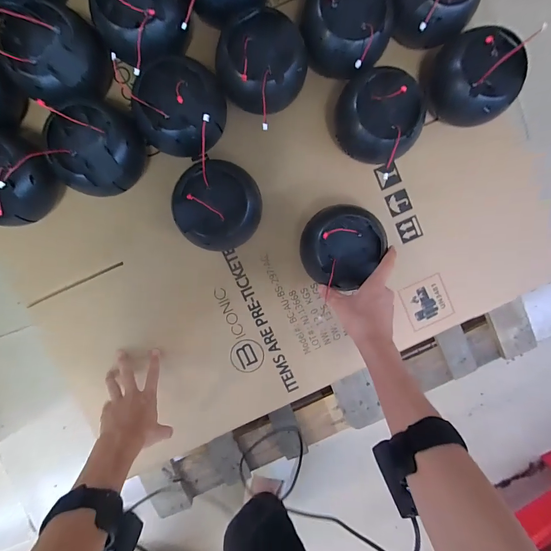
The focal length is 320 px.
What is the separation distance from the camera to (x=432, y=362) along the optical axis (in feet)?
2.33

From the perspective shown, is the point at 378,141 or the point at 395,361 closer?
the point at 395,361

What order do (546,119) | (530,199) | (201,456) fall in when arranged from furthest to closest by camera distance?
(546,119) → (201,456) → (530,199)

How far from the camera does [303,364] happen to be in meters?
0.56

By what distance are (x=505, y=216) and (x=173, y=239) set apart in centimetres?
55.3

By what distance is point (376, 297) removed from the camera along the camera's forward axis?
0.42 metres

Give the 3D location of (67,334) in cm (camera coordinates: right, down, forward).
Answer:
(-37.2, 10.6, 57.1)

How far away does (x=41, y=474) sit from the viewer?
777mm

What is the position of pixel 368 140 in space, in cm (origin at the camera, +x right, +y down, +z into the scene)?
(13.5, -19.5, 46.1)

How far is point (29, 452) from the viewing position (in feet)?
2.55

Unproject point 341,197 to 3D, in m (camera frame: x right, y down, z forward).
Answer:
(0.112, -0.134, 0.545)

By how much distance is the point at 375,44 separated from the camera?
17.90 inches

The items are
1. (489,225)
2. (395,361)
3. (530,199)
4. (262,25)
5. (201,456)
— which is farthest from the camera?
(201,456)

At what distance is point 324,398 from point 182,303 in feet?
1.25

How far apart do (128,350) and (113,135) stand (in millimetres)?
336

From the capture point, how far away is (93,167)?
0.45 meters

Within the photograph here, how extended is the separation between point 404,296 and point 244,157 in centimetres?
36.6

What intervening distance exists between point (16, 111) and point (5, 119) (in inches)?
0.93

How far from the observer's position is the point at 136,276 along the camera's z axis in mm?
551

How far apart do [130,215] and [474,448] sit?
3.170 feet

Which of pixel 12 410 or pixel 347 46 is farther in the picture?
pixel 12 410

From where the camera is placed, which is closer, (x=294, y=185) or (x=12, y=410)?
(x=294, y=185)

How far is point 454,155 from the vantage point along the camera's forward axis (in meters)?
0.60
